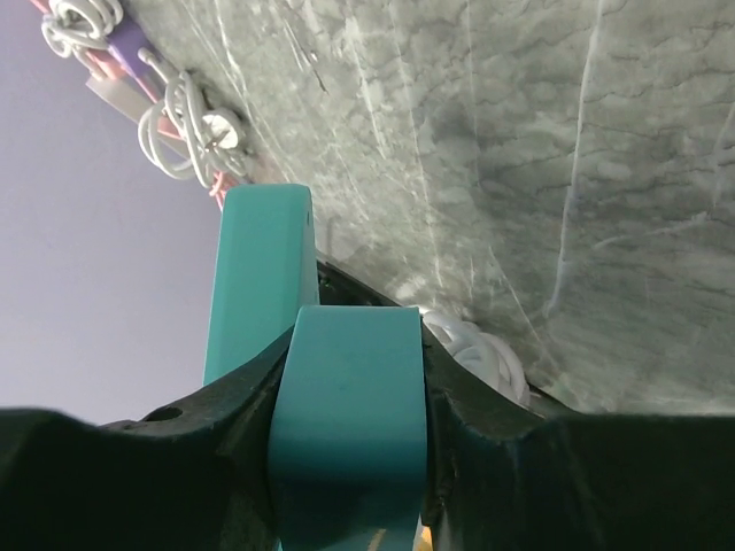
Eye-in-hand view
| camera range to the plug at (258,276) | 16.3cm |
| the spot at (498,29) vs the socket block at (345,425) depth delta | 3.8cm |
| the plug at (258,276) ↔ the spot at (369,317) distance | 6.4cm |
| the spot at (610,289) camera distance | 17.5cm |
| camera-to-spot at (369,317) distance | 11.5cm |
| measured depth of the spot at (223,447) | 7.0cm |
